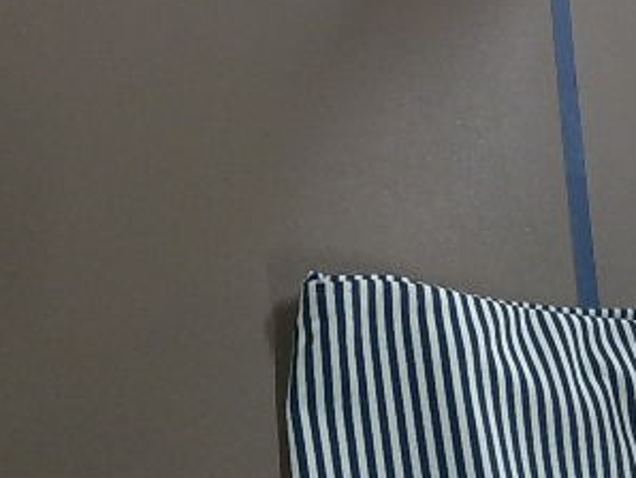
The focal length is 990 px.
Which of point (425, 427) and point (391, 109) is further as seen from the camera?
point (391, 109)

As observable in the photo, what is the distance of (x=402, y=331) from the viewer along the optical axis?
1.228 ft

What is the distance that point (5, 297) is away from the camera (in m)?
0.347

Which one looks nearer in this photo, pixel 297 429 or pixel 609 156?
pixel 297 429

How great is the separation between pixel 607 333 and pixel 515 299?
1.63 inches

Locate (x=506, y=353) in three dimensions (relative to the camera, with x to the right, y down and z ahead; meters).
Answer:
(0.073, 0.044, 0.385)

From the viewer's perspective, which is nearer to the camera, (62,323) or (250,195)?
(62,323)

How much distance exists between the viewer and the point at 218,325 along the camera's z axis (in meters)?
0.363

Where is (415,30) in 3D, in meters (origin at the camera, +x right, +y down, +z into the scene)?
(0.042, -0.091, 0.426)

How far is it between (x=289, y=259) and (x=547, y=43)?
16.4cm

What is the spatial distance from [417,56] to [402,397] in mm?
147

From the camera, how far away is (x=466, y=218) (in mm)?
404

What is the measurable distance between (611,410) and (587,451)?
0.78 inches

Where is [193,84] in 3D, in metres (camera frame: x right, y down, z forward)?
(-0.049, -0.061, 0.390)

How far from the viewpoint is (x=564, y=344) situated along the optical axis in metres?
0.396

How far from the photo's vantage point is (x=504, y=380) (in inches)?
15.01

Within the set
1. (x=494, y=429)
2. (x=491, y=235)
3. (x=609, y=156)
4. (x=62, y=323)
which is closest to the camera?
(x=62, y=323)

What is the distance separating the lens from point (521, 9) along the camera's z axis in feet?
1.463

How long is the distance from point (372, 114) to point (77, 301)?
5.50 inches

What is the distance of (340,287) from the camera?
1.215 ft

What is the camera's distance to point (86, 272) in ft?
1.170

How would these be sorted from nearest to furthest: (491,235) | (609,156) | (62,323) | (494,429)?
(62,323) → (494,429) → (491,235) → (609,156)

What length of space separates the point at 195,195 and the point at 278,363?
7.0 cm
